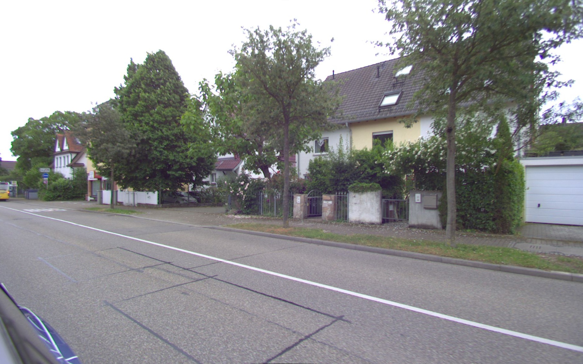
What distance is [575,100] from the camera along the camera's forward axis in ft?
21.8

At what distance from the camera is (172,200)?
81.9 feet

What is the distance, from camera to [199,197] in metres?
24.4

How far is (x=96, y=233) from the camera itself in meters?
10.1

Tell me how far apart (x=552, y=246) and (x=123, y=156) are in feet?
68.5

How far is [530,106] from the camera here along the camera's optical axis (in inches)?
298

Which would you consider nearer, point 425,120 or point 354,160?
point 354,160

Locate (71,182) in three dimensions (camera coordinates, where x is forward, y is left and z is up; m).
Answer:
(41.18, 29.30, -0.25)

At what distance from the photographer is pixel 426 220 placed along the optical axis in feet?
32.2

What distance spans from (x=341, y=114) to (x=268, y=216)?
263 inches

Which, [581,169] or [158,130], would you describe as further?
[158,130]

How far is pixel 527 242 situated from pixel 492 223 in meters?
1.59

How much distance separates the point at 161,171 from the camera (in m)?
23.2

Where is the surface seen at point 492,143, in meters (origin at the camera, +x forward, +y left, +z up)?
(9.41, -6.40, 1.12)

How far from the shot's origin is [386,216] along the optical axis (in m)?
10.7

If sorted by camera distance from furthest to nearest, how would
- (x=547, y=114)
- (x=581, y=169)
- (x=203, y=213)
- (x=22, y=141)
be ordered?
1. (x=22, y=141)
2. (x=203, y=213)
3. (x=581, y=169)
4. (x=547, y=114)

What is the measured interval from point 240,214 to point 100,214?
378 inches

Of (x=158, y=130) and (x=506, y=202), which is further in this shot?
(x=158, y=130)

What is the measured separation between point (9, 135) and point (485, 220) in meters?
68.4

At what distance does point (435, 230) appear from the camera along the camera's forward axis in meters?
9.30

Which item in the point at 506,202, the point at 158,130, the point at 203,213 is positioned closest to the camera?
the point at 506,202

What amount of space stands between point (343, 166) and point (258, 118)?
14.0 ft

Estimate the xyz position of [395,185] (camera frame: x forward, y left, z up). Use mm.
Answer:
(12576, -4519, -193)
